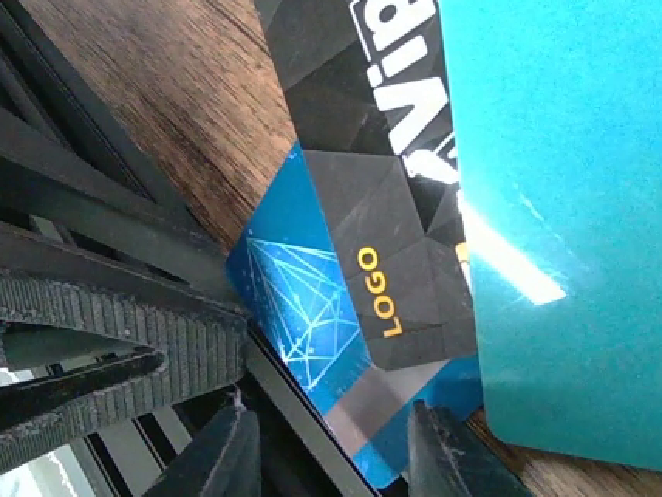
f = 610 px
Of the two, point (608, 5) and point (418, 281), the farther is point (418, 281).
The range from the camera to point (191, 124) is 129 mm.
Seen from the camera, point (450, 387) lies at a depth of 94 mm.
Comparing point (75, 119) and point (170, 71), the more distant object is point (75, 119).
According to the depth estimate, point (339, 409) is 110 mm from the camera.
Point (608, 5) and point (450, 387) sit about 57 mm from each other.
